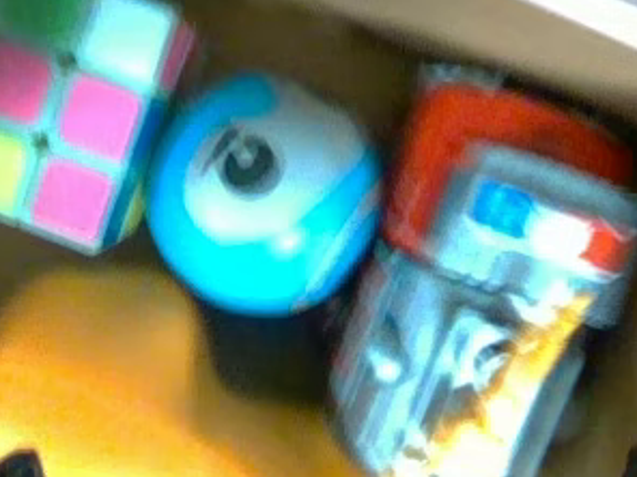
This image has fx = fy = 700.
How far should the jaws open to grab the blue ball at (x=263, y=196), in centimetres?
Around 5.6 centimetres across.
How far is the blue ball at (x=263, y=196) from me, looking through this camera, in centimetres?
That's 16.2 centimetres.
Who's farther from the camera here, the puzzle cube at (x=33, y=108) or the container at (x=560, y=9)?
The puzzle cube is further away.
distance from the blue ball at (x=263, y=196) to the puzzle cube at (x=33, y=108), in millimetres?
Roughly 55 millimetres in a straight line.
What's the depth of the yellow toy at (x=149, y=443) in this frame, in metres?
The depth is 0.159 metres.
